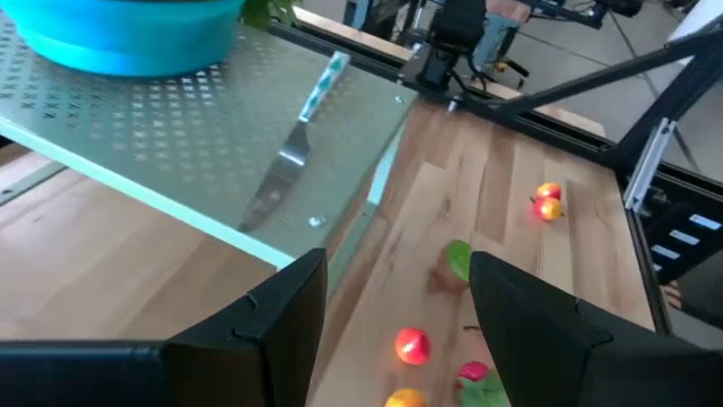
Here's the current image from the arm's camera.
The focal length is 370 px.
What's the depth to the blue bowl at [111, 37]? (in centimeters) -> 21.9 cm.
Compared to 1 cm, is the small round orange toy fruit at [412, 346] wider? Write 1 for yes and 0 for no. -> 1
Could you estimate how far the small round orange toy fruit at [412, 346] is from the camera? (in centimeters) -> 30.5 cm.
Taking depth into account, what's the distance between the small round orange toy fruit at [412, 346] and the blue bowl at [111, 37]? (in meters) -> 0.305 m.
